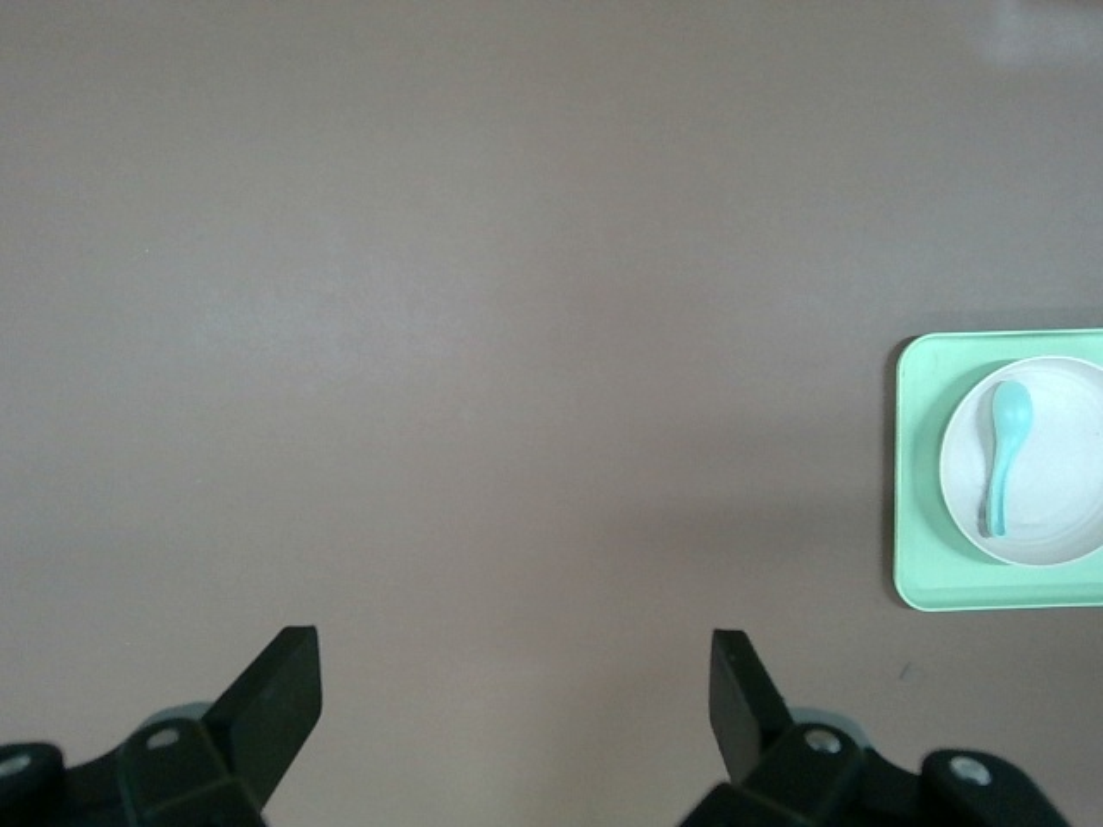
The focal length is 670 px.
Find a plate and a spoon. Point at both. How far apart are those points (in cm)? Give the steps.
Plate: pixel (1055, 481), depth ≈ 62.8 cm
Spoon: pixel (1012, 409), depth ≈ 60.9 cm
Offset in the image plane ≈ 8.8 cm
Depth offset = 62.8 - 60.9 = 1.9 cm
Total distance = sqrt(offset in the image plane^2 + depth offset^2) = sqrt(8.8^2 + 1.9^2) = 9.0 cm
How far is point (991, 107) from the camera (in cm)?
61.3
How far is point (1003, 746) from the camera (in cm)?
66.2
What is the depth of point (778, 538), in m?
0.642
